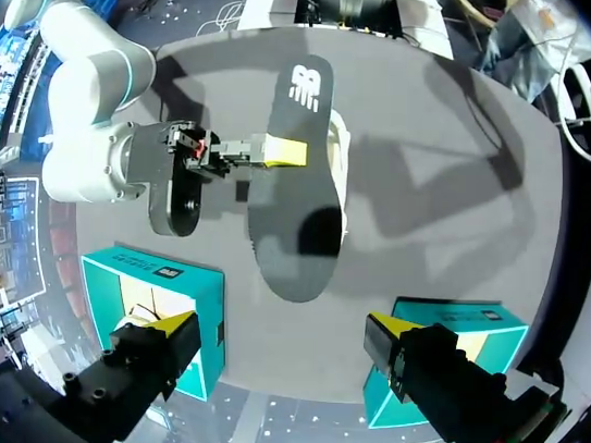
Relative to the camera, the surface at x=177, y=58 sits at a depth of 44.9 centimetres.
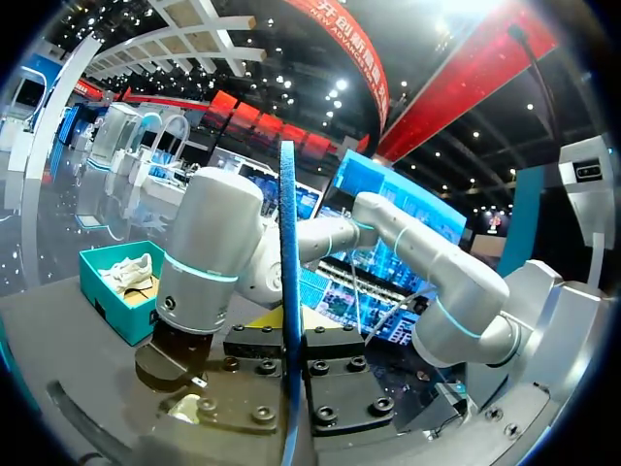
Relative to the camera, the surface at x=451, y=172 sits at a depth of 525.3 centimetres.
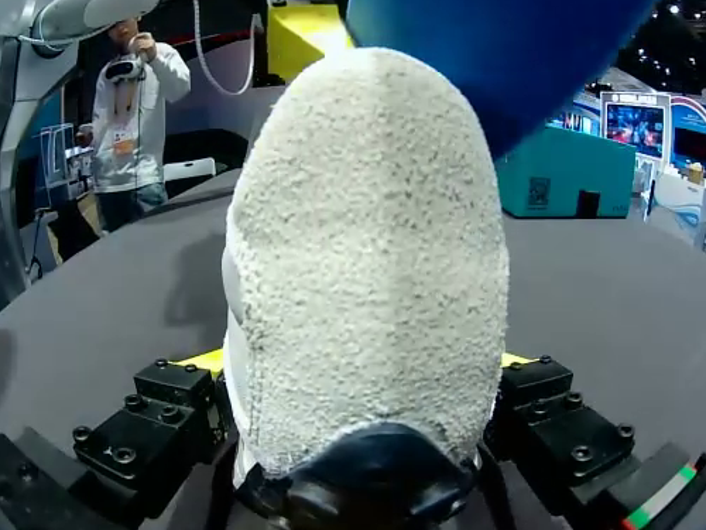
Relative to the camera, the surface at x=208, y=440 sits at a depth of 7.1 centimetres.
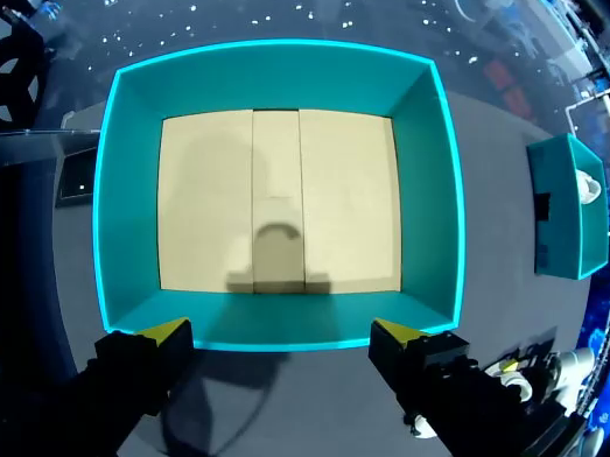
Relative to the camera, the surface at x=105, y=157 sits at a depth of 18.8 centimetres.
